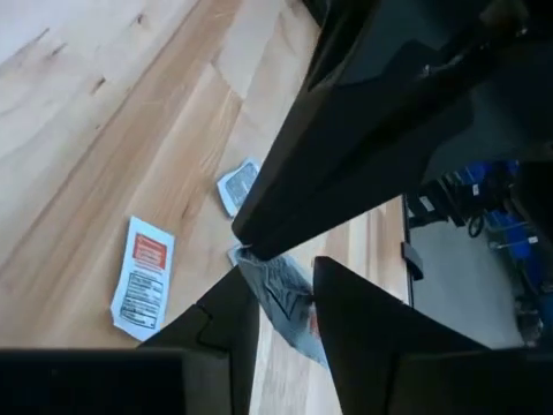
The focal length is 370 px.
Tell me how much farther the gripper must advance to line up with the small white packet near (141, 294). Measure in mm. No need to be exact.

70 millimeters

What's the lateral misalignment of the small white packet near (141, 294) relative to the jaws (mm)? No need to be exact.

69 millimeters to the left

